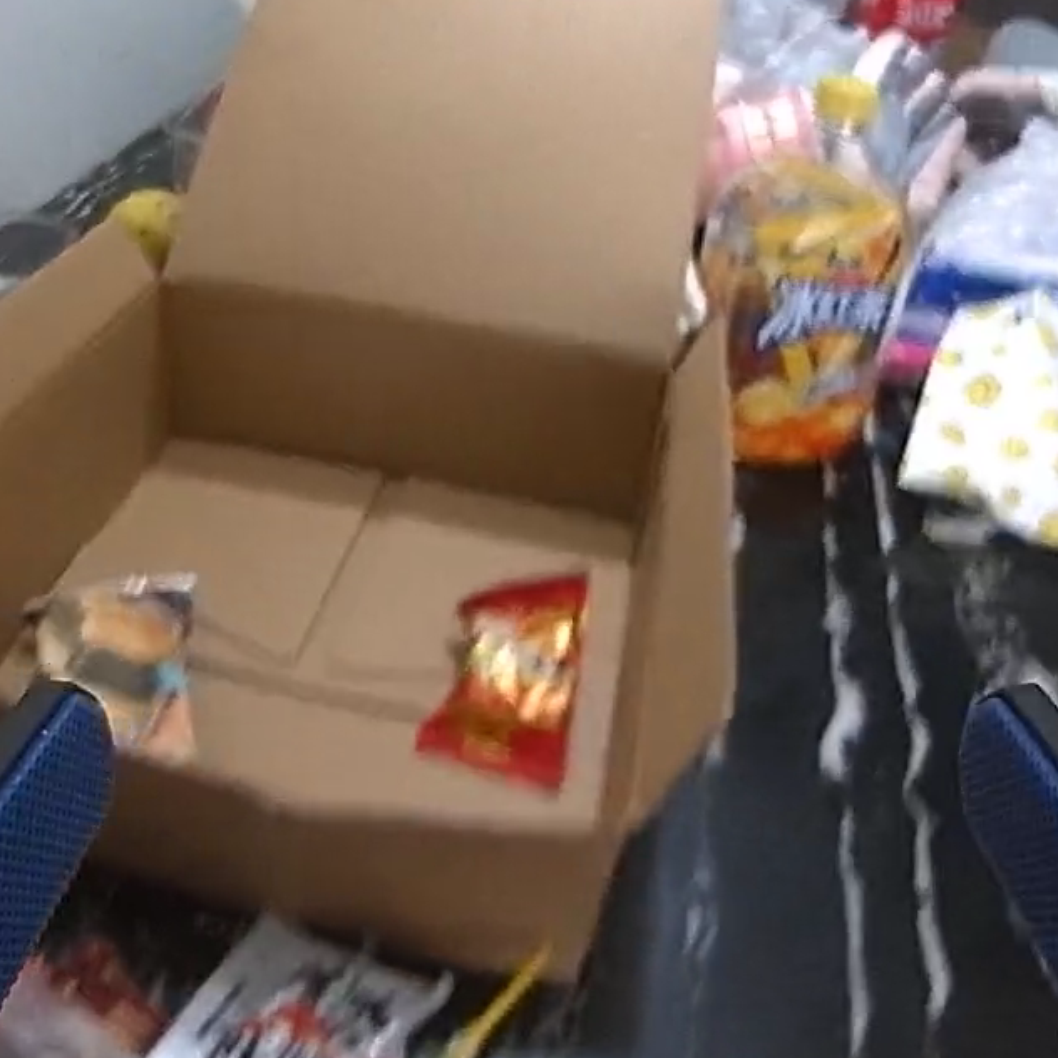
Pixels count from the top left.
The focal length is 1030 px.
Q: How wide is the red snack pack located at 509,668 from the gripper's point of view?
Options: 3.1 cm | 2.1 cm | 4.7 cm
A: 4.7 cm
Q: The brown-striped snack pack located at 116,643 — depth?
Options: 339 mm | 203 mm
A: 339 mm
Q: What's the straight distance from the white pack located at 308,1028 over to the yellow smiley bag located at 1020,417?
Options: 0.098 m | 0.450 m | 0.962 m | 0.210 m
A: 0.450 m
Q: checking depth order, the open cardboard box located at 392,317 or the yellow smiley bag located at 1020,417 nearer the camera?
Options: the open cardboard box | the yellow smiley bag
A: the open cardboard box
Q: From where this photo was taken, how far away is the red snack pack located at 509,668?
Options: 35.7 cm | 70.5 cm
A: 35.7 cm
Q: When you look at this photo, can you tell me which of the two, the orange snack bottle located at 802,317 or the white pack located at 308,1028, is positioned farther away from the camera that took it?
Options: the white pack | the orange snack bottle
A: the orange snack bottle
